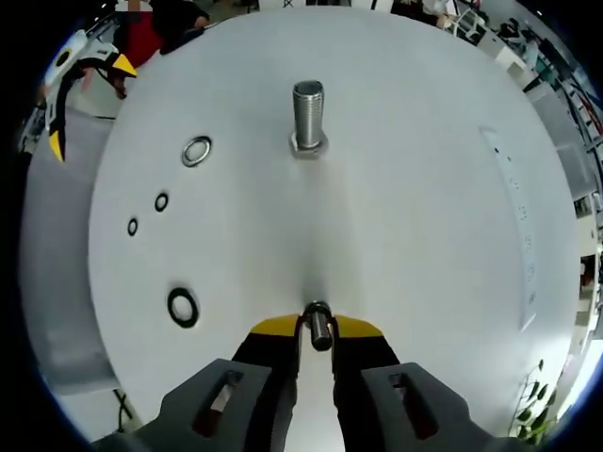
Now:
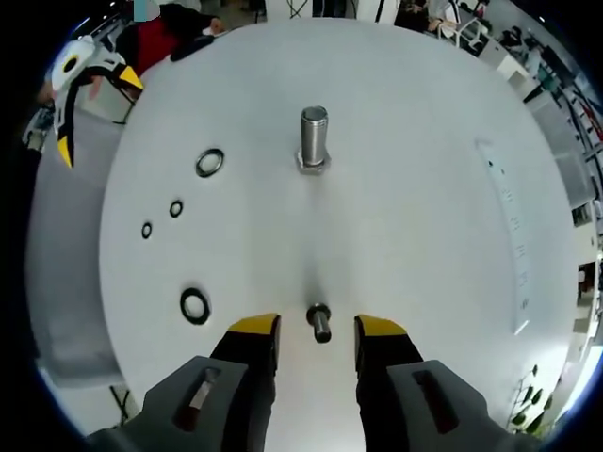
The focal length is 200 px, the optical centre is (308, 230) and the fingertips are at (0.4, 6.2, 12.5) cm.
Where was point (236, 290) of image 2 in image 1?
[225, 289]
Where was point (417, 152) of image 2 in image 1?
[420, 136]
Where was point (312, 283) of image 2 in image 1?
[308, 280]
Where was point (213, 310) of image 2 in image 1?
[201, 311]
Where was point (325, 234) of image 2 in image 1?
[322, 224]
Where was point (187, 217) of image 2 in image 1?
[173, 211]
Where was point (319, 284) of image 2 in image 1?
[317, 281]
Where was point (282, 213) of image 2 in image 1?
[274, 201]
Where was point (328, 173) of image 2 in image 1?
[325, 157]
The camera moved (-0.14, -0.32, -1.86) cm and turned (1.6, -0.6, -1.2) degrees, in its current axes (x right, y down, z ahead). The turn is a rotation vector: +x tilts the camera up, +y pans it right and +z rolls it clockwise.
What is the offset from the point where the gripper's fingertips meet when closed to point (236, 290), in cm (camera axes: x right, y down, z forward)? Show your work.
Match in image 1: (225, 289)
Lens distortion: small
With the camera's turn undone = (225, 289) rotated by (-1.6, 0.6, 1.2) degrees = (225, 293)
Disparity in x = 225 − 236 = -11 px
Pixels from centre = 225 − 308 = -83 px
Depth = (focal length × move right − pixels from centre × move ahead) / disparity = (200 × (-0.14) − (-83) × (-1.86)) / (-11) = (-28 − 154.38) / (-11) = -182.38 / (-11) = 16.6 cm
Right of the camera ≈ -6.5 cm
Down from the camera ≈ 5.4 cm
Offset = (right, down, depth) − fingertips = (-6.5, 5.4, 16.6) − (0.4, 6.2, 12.5) = (-6.9, -0.8, 4.1) cm
Would the fingertips close on that exact spot? no
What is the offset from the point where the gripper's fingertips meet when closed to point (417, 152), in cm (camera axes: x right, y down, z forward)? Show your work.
Match in image 1: (420, 136)
Lens distortion: too large to triangulate
Depth by eye ≈ 18.6 cm
Right of the camera ≈ 12.1 cm
Down from the camera ≈ -8.6 cm
Offset = (right, down, depth) − fingertips = (12.1, -8.6, 18.6) − (0.4, 6.2, 12.5) = (11.7, -14.8, 6.1) cm
Would the fingertips close on that exact spot? no
